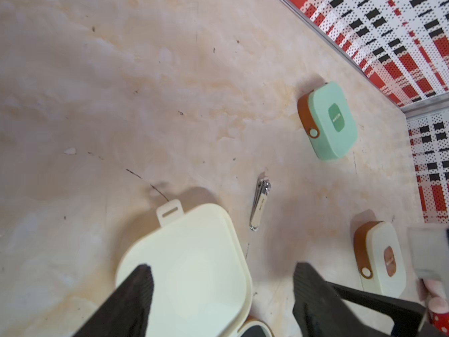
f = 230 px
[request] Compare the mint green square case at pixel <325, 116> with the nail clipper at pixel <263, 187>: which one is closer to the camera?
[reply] nail clipper
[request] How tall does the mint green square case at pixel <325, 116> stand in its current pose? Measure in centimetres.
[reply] 2.8
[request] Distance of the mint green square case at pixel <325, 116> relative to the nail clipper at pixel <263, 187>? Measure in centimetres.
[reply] 15.8
